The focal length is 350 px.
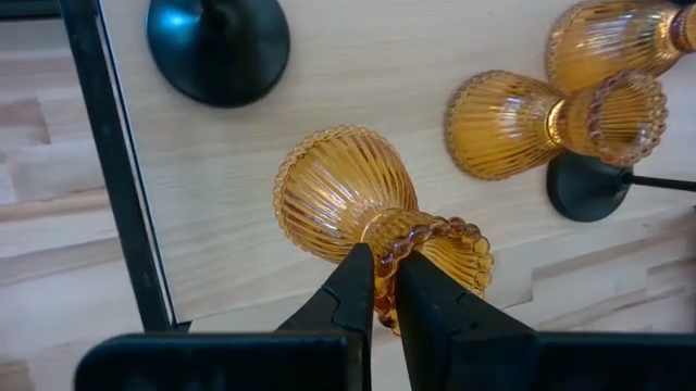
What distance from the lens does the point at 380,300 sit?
0.093 metres

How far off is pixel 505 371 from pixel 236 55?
17.7 cm

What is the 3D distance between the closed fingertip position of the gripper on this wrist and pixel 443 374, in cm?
4.9

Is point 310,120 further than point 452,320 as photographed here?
Yes

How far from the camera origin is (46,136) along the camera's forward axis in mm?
283

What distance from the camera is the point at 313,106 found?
7.45 inches

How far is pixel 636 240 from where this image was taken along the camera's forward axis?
46.3 cm

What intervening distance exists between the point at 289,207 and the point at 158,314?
0.305ft

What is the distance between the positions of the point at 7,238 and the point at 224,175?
0.243 metres

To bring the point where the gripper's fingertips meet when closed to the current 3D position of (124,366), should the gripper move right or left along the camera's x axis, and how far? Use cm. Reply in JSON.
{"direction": "left", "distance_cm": 3.4}

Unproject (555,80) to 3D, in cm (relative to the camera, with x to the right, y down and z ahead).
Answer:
(13.3, -7.7, 22.7)

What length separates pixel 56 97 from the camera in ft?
0.919

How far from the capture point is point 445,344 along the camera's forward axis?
0.061 meters

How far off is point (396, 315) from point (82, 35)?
0.555ft

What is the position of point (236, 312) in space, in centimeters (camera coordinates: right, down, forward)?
(-6.4, 6.3, 19.5)

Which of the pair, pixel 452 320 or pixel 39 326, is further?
pixel 39 326

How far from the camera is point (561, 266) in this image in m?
0.437

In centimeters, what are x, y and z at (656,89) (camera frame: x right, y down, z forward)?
(12.5, -4.5, 14.3)

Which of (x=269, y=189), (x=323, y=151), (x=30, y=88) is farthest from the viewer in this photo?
(x=30, y=88)

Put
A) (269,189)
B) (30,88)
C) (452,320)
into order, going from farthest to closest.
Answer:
1. (30,88)
2. (269,189)
3. (452,320)

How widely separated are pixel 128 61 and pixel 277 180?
0.318 feet

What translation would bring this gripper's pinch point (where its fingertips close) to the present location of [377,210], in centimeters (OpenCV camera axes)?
(-0.1, -1.5, 1.7)

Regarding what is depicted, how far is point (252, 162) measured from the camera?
18.5 cm

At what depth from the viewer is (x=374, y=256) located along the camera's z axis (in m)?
0.097

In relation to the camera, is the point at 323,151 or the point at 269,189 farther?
the point at 269,189

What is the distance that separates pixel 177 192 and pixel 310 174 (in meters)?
0.080

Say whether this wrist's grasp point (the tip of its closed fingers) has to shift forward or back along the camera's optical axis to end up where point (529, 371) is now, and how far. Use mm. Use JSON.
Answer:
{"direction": "back", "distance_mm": 72}
